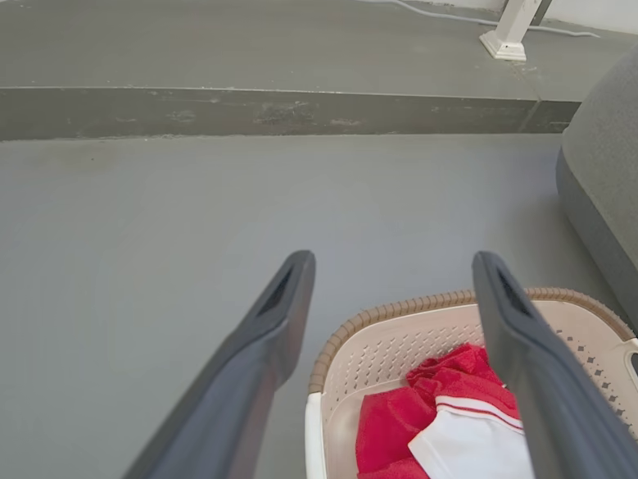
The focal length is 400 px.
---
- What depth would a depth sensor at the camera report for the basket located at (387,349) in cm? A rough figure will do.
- 32 cm
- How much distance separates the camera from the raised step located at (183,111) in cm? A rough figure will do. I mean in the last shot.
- 54 cm
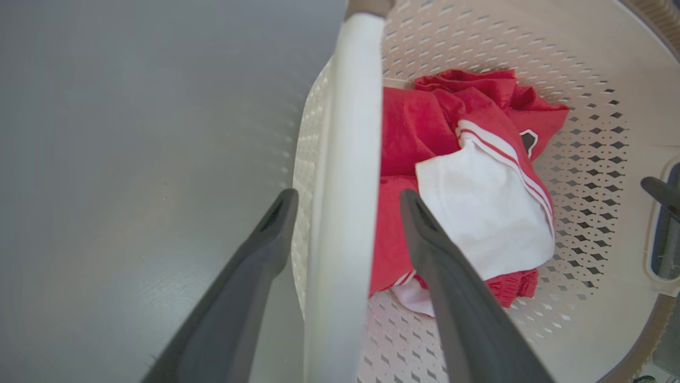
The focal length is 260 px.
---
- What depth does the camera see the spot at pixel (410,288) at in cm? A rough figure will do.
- 20 cm
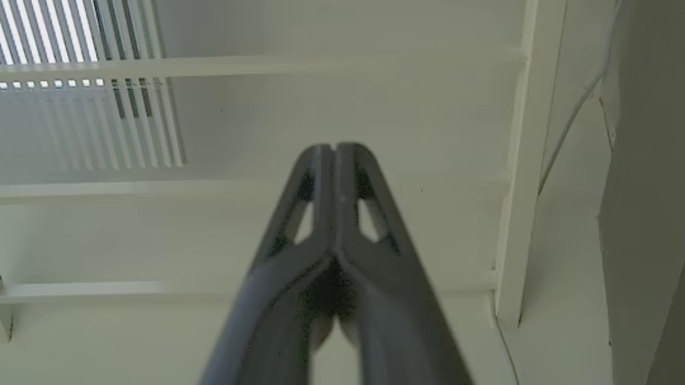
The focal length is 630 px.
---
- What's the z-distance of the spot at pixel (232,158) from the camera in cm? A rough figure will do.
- 112 cm
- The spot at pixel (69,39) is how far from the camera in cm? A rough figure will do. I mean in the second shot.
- 14 cm
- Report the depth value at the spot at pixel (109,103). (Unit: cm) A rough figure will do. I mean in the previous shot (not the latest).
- 15 cm
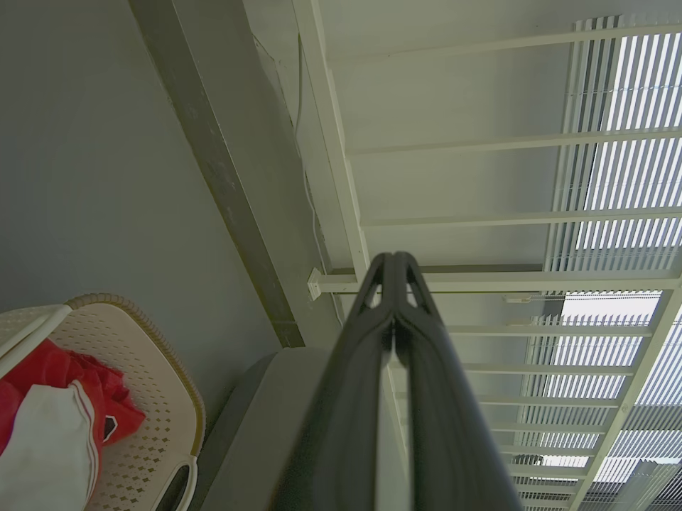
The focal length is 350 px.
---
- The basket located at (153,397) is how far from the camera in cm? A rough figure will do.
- 50 cm
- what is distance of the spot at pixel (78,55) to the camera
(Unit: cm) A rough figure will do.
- 48 cm
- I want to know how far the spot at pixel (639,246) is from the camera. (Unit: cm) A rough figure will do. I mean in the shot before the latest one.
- 91 cm
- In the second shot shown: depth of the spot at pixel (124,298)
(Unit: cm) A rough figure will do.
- 17 cm
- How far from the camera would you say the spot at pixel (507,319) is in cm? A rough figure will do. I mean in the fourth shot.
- 113 cm
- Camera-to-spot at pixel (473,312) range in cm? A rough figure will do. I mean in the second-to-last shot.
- 104 cm
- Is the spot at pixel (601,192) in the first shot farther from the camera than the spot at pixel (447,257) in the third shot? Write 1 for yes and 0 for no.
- 0
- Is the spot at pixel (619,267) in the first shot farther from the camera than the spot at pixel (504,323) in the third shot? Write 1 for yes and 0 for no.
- 0
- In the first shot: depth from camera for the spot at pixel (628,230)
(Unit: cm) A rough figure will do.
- 40 cm
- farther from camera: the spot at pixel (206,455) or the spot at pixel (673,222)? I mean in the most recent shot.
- the spot at pixel (673,222)
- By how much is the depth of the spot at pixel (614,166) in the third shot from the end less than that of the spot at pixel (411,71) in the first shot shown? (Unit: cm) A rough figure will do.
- 41 cm
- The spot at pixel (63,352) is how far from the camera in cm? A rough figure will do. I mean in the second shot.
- 16 cm
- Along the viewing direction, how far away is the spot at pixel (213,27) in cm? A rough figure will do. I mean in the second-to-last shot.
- 100 cm
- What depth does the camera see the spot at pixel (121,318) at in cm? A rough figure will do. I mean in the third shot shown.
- 106 cm
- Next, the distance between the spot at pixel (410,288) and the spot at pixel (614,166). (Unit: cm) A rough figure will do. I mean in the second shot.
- 19 cm
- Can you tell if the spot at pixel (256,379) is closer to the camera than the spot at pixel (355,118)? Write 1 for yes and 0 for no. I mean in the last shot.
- 1
